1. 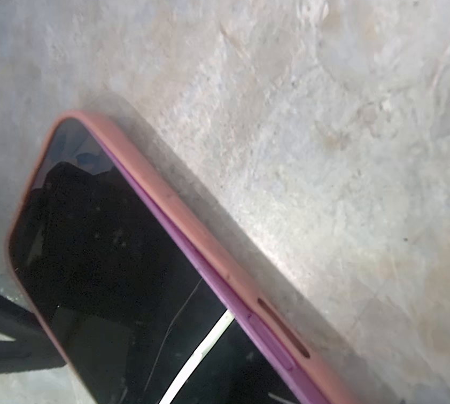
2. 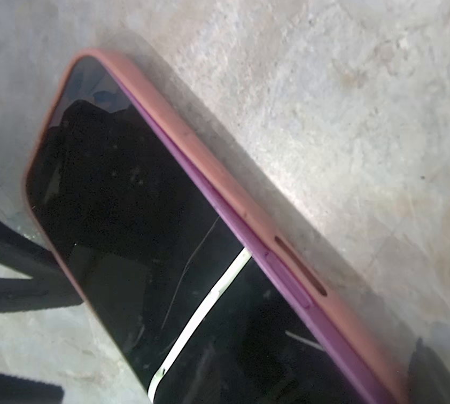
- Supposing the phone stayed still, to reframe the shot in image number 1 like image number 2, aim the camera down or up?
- Down.
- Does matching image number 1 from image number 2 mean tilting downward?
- No.
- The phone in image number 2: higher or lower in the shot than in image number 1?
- Higher.
